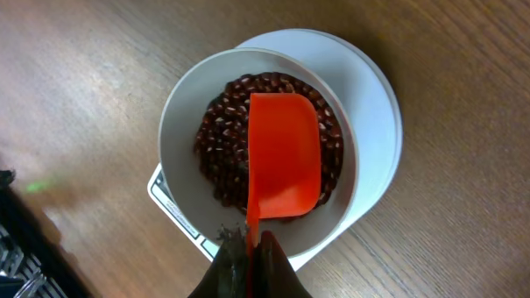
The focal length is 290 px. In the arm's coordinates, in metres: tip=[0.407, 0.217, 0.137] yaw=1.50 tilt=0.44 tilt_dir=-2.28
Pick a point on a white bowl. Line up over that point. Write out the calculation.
White bowl: at (181, 114)
Spot straight below the gripper: (320, 154)
Error right in the image ~ -0.080 m
Error up in the image ~ 0.034 m
Image right, in the arm's axes = (cos(yaw), sin(yaw)) = (cos(1.50), sin(1.50)) = (0.071, 0.997)
Image up, in the arm's axes = (-sin(yaw), cos(yaw)) = (-0.997, 0.071)
Move = error right * image right + error up * image up = -0.080 * (0.071, 0.997) + 0.034 * (-0.997, 0.071) = (-0.040, -0.077) m
Target = tip + move = (0.407, 0.217) + (-0.040, -0.077) = (0.367, 0.140) m
Distance to move = sqrt((-0.040)**2 + (-0.077)**2) = 0.087 m
Lined up already (within 0.02 m)? 0.087 >= 0.02, so no
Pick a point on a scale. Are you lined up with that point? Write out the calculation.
Scale: at (377, 124)
Spot straight below the gripper: (320, 154)
Error right in the image ~ 0.039 m
Error up in the image ~ 0.031 m
Image right, in the arm's axes = (cos(yaw), sin(yaw)) = (cos(1.50), sin(1.50)) = (0.071, 0.997)
Image up, in the arm's axes = (-sin(yaw), cos(yaw)) = (-0.997, 0.071)
Move = error right * image right + error up * image up = 0.039 * (0.071, 0.997) + 0.031 * (-0.997, 0.071) = (-0.028, 0.041) m
Target = tip + move = (0.407, 0.217) + (-0.028, 0.041) = (0.379, 0.258) m
Distance to move = sqrt((-0.028)**2 + 0.041**2) = 0.050 m
Lined up (within 0.02 m)? 0.050 >= 0.02, so no
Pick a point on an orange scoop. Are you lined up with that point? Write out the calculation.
Orange scoop: at (284, 153)
Spot straight below the gripper: (320, 154)
Error right in the image ~ 0.003 m
Error up in the image ~ 0.025 m
Image right, in the arm's axes = (cos(yaw), sin(yaw)) = (cos(1.50), sin(1.50)) = (0.071, 0.997)
Image up, in the arm's axes = (-sin(yaw), cos(yaw)) = (-0.997, 0.071)
Move = error right * image right + error up * image up = 0.003 * (0.071, 0.997) + 0.025 * (-0.997, 0.071) = (-0.025, 0.005) m
Target = tip + move = (0.407, 0.217) + (-0.025, 0.005) = (0.382, 0.222) m
Distance to move = sqrt((-0.025)**2 + 0.005**2) = 0.025 m
Lined up (within 0.02 m)? 0.025 >= 0.02, so no
